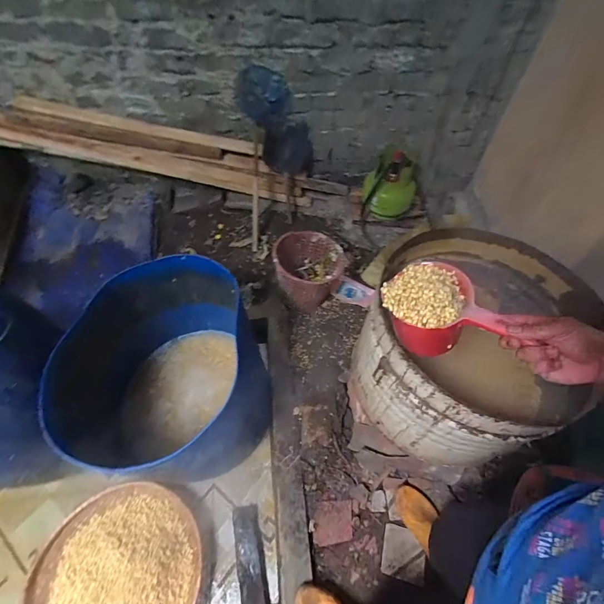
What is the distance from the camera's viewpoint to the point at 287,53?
52.16 inches

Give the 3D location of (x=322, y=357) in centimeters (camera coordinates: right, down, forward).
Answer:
(8.6, 23.2, 141.8)

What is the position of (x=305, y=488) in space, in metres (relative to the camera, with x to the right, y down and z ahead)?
(0.012, 0.634, 1.167)

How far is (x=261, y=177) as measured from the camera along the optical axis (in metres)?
1.775

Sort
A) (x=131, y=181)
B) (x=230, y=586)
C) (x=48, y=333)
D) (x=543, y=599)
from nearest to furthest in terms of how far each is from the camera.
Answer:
(x=543, y=599) → (x=48, y=333) → (x=230, y=586) → (x=131, y=181)

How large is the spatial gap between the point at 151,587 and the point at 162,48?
6.172 feet

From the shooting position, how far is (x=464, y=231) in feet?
3.375

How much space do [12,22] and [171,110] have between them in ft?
1.883

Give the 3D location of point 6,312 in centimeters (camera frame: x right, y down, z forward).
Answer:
(-75.7, 2.6, 87.8)

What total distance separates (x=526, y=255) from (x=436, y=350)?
0.609m

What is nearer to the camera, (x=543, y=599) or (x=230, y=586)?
(x=543, y=599)

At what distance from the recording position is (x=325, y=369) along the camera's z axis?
1390mm

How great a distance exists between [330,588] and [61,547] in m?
0.921

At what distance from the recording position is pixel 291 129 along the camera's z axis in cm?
165.7

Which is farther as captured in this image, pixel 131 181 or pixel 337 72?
pixel 131 181

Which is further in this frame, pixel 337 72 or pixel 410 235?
pixel 410 235

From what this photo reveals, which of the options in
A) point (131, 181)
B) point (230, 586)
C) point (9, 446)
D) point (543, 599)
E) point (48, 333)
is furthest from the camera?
point (131, 181)

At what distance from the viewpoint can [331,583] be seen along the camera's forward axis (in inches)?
40.93

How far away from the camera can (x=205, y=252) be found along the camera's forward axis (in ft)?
6.037

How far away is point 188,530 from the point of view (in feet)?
3.969

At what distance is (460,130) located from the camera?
5.480ft

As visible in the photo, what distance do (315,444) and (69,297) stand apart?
1.117 metres

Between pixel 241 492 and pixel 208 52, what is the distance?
1.682 metres
